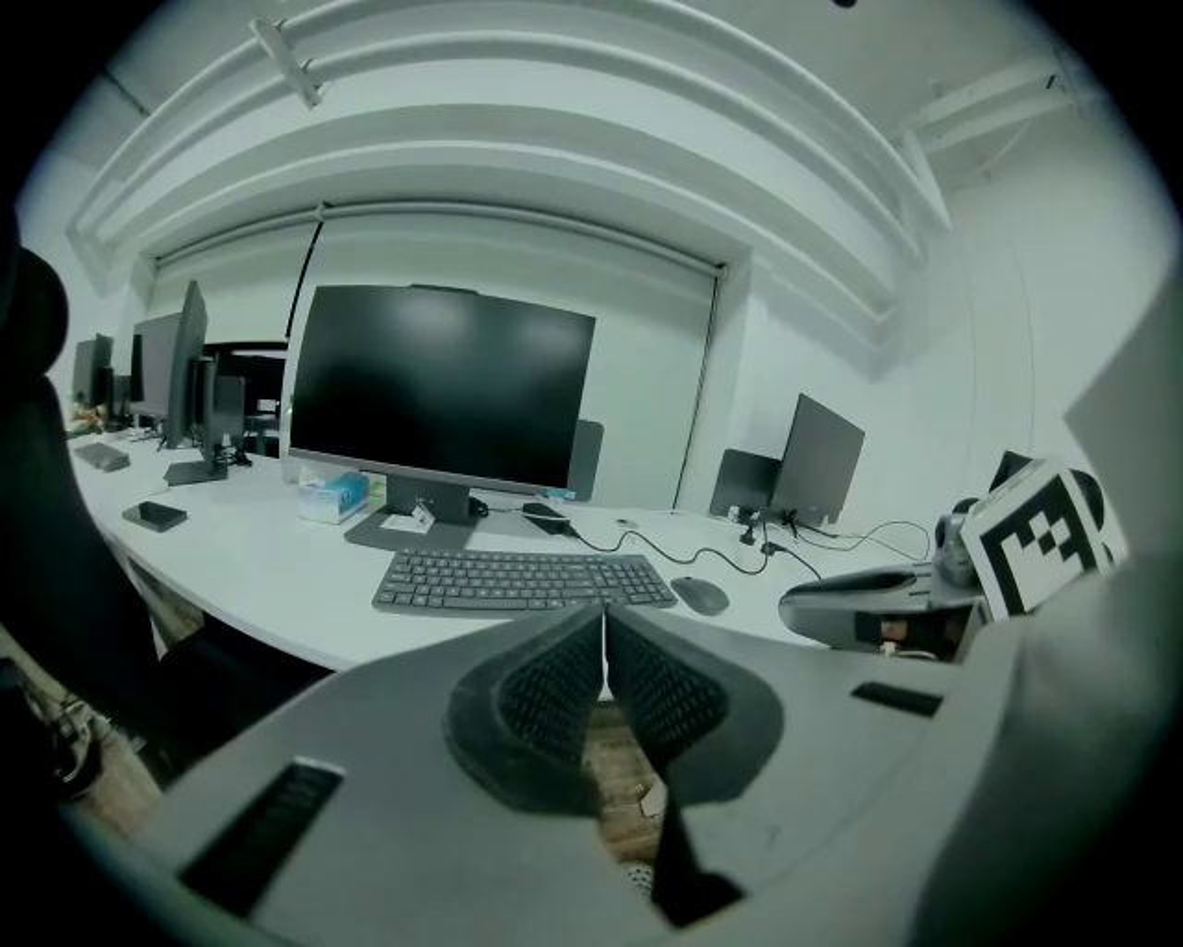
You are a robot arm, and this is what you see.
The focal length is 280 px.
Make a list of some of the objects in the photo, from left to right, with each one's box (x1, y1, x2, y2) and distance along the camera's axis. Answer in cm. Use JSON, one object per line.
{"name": "black computer monitor", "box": [290, 287, 595, 492], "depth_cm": 41.7}
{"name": "black keyboard", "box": [373, 549, 677, 618], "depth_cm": 31.3}
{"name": "black computer mouse", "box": [671, 577, 730, 616], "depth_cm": 41.1}
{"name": "black computer monitor", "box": [769, 394, 865, 525], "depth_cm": 80.6}

